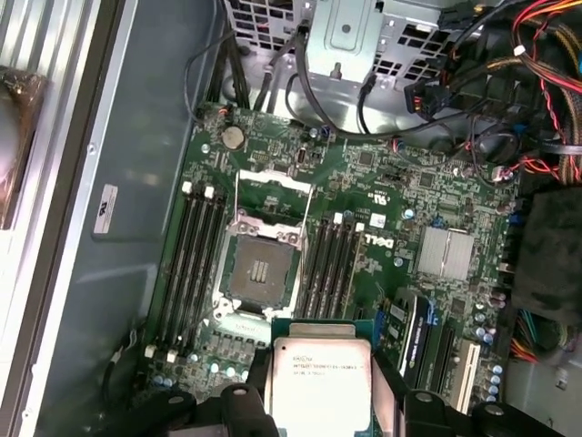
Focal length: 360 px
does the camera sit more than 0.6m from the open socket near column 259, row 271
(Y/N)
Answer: N
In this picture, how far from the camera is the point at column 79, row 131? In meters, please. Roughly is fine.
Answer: 0.18m
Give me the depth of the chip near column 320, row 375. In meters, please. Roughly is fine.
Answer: 0.15m
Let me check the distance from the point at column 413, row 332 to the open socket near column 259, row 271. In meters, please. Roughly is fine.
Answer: 0.14m
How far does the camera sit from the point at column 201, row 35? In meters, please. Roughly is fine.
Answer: 0.31m
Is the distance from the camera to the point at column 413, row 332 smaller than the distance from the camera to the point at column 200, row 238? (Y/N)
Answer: Y
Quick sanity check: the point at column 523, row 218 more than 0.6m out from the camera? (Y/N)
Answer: N
